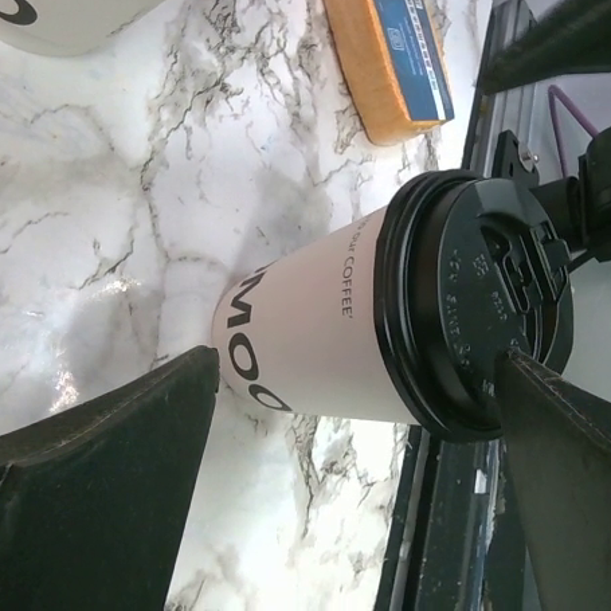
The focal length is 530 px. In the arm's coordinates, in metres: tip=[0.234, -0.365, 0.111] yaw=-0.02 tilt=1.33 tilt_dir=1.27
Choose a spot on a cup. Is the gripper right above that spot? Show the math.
Cup: pixel (333, 322)
Where the gripper would land: (354, 361)
Gap right in the picture: about 0.002 m
Gap up in the picture: about 0.014 m
Picture right, in the arm's axes = (cos(yaw), sin(yaw)) = (cos(-0.02), sin(-0.02)) = (1.000, -0.020)
Picture up, in the arm's axes = (-sin(yaw), cos(yaw)) = (0.020, 1.000)
Move = gap right * picture right + gap up * picture up = 0.002 * (1.000, -0.020) + 0.014 * (0.020, 1.000) = (0.002, 0.014) m
Target = tip + move = (0.234, -0.365) + (0.002, 0.014) = (0.236, -0.351) m
Distance to move = sqrt(0.002^2 + 0.014^2) = 0.014 m
Lined up (within 0.02 m)? 0.014 < 0.02, so yes
